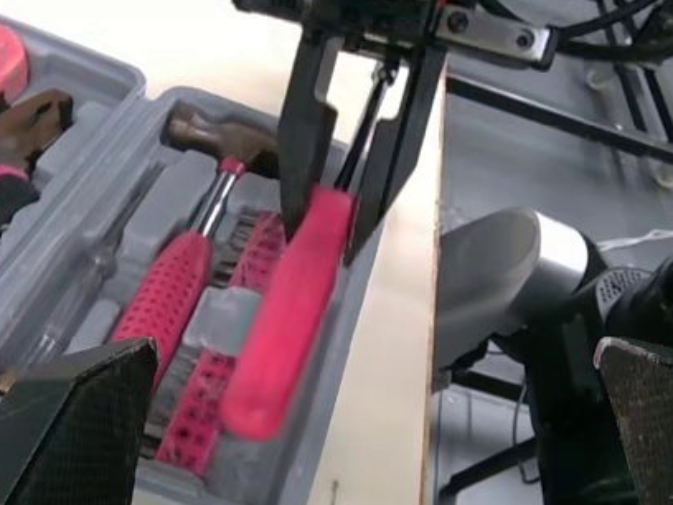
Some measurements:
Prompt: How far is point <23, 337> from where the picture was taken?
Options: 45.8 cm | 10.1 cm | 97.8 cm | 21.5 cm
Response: 21.5 cm

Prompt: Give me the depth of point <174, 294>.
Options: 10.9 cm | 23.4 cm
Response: 23.4 cm

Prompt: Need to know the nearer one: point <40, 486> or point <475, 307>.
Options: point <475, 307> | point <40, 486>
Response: point <40, 486>

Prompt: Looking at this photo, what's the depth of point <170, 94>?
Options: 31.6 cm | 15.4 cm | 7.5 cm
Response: 31.6 cm

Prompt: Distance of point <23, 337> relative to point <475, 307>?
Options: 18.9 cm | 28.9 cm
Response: 28.9 cm

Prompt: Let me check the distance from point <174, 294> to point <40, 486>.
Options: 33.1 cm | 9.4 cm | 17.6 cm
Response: 17.6 cm

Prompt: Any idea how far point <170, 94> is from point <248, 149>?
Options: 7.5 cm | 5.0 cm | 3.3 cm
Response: 5.0 cm

